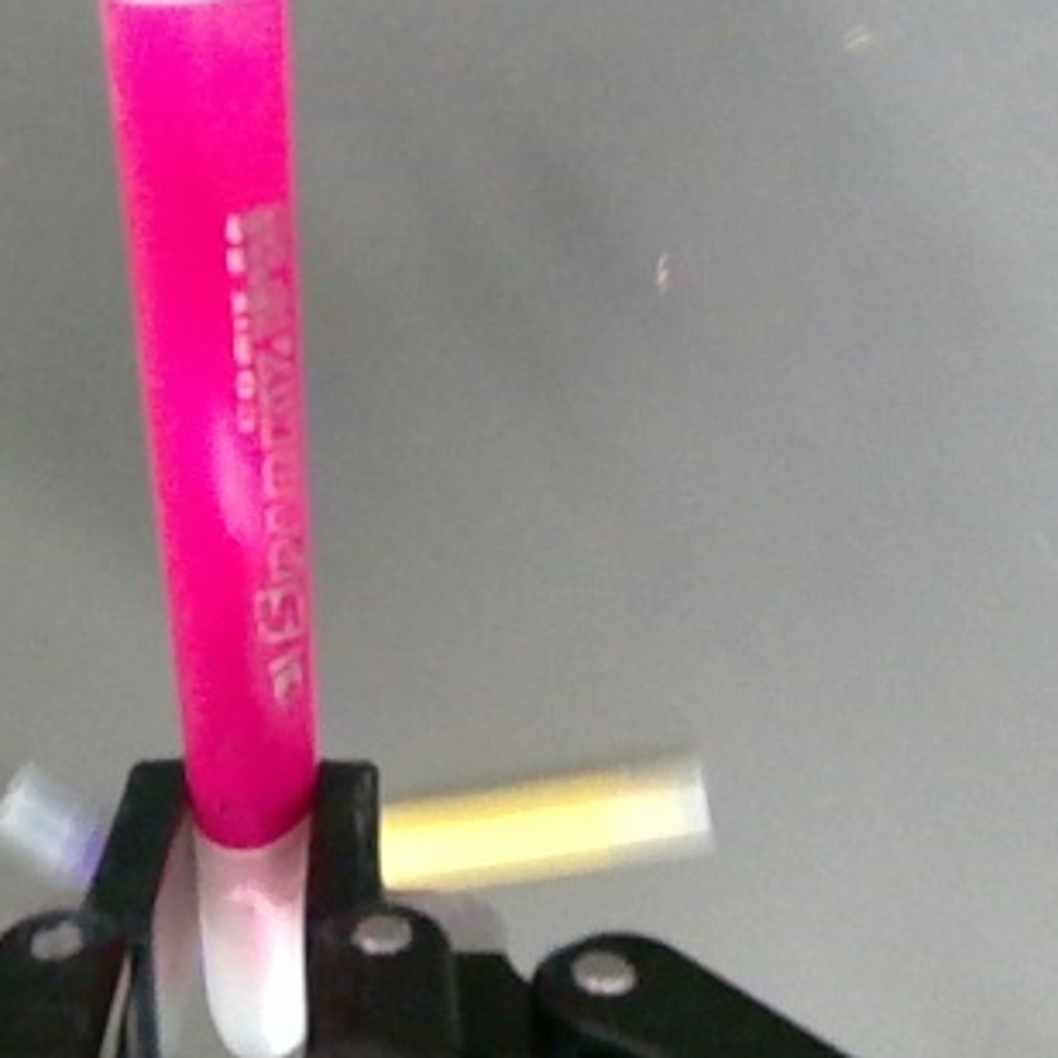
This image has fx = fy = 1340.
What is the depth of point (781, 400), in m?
0.366
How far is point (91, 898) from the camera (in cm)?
13.0
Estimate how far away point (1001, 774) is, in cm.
44.8
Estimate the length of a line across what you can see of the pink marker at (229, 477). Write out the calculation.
Real size ≈ 1.4 cm
Edges: (156, 482), (303, 473)
Size in the image = sqrt((303 - 156)^2 + (482 - 473)^2) = 147 px
